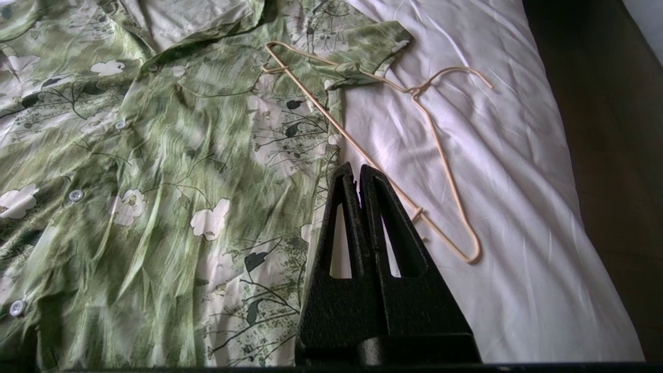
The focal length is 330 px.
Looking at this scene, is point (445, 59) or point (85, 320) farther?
point (445, 59)

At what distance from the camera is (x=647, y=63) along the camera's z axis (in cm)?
114.3

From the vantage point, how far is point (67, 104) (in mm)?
419

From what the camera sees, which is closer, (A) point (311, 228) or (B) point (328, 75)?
(A) point (311, 228)

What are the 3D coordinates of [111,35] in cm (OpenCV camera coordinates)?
(-34.4, -23.6, 51.1)

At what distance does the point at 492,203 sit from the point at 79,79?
0.54 m

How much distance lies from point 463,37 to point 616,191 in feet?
3.07

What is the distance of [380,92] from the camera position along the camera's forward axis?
44.2 cm

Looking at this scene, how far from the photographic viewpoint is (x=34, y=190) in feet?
1.14

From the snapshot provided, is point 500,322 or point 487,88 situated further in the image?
point 487,88

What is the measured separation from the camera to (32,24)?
505mm

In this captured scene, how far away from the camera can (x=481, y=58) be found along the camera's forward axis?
19.35 inches

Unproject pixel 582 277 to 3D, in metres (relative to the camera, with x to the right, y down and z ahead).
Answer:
(0.238, 0.086, 0.317)

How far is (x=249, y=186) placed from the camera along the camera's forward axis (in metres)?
0.35

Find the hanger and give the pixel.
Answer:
[440, 155]

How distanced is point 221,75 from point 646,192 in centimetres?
130.8

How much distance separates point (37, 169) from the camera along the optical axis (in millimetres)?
362

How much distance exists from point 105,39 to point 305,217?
448mm
